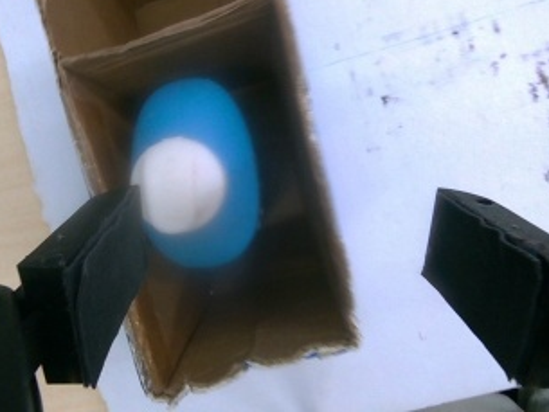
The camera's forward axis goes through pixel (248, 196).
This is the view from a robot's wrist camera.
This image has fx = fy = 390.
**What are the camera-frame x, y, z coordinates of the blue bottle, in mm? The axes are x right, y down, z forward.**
(-15, -8, 130)

